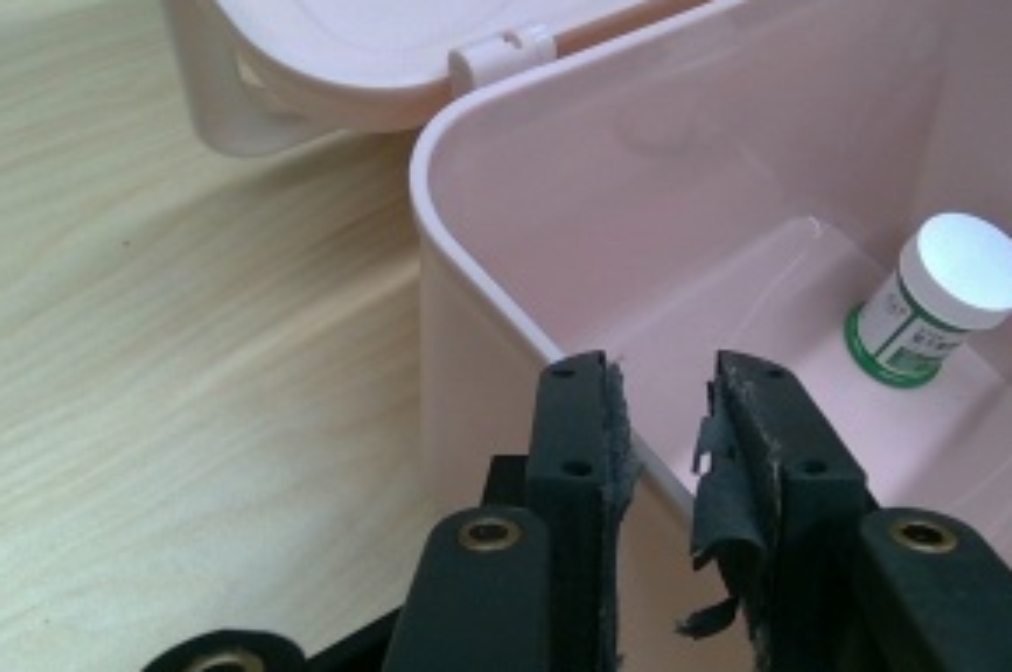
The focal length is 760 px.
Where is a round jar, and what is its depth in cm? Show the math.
Position in the image: (957, 285)
Endpoints: (866, 369), (1002, 233)
Size in the image = sqrt((1002 - 866)^2 + (369 - 233)^2) = 192 px
Physical size: about 6.5 cm
Depth = focal length * physical size / size in the image = 760 * 6.5 / 192 = 25.7 cm
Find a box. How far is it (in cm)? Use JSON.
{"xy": [677, 190], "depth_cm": 22.5}
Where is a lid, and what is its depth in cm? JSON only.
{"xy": [337, 57], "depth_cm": 15.1}
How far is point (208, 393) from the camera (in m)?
0.230
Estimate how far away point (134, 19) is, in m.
0.303
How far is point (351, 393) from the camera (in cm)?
24.1
